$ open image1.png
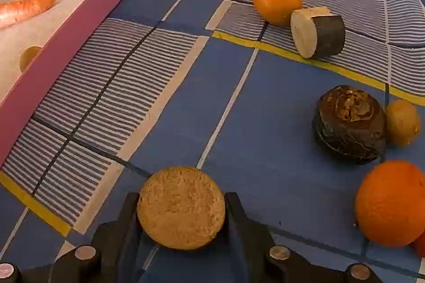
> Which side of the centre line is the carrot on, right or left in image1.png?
left
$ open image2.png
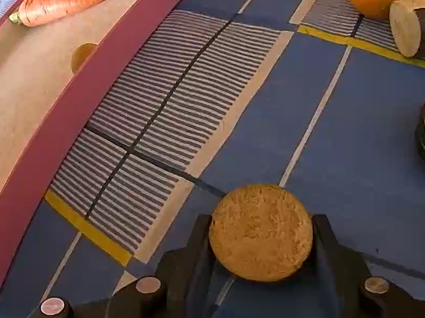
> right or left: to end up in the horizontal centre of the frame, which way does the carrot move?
right
